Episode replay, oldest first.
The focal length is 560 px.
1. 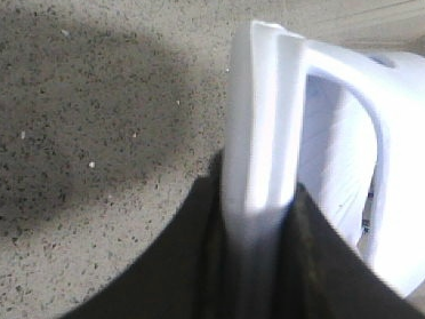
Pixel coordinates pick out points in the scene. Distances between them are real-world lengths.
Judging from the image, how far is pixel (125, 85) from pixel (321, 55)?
0.234 m
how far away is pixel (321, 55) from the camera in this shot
0.125 m
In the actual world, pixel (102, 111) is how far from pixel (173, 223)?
0.241 m
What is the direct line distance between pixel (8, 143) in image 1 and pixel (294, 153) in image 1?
0.203 m
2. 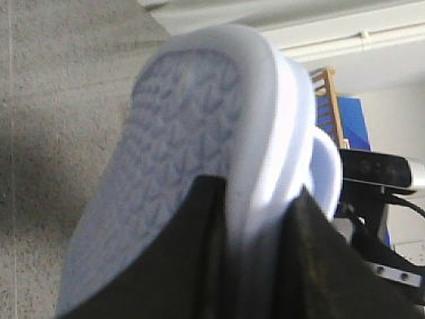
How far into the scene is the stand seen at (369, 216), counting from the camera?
0.404 m
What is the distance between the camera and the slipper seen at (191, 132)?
0.142 m
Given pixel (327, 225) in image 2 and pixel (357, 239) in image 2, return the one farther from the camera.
pixel (357, 239) in image 2
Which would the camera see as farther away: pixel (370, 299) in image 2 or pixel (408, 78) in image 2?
pixel (408, 78) in image 2
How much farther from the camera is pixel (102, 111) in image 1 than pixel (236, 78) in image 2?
0.202 m
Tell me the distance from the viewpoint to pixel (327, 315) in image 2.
0.069 m
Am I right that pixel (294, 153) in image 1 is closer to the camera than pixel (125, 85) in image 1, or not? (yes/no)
yes
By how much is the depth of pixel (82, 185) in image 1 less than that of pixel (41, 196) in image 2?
0.208 m
